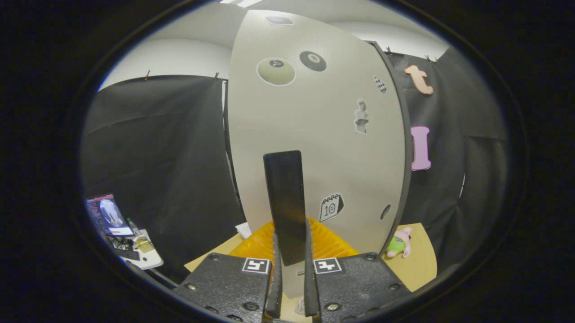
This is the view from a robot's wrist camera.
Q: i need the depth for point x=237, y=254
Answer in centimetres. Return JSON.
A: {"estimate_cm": 7.2}
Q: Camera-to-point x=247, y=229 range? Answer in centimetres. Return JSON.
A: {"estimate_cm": 31.4}
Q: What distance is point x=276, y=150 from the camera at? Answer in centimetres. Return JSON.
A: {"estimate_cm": 12.0}
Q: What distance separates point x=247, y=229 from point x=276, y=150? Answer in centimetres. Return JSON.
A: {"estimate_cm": 28.7}
